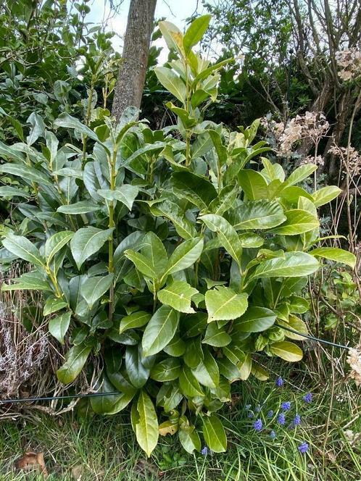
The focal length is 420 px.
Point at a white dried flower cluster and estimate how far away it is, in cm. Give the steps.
Location: (298, 130)
Endpoints: (275, 136), (328, 122)
Size in the image = sqrt((328 - 275)**2 + (136 - 122)**2) = 55 px
Real size ~ 16.1 cm
Distance = focal length * real size / size in the image = 420 * 16.1 / 55 = 122.9 cm
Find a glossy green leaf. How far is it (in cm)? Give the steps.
Location: (287, 266)
Endpoints: (251, 274), (317, 261)
Size in the image = sqrt((317 - 251)**2 + (274 - 261)**2) = 67 px
Real size ~ 14.0 cm
Distance = focal length * real size / size in the image = 420 * 14.0 / 67 = 87.8 cm
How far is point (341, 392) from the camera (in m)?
1.17
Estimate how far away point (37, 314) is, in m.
1.05
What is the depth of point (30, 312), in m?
1.03
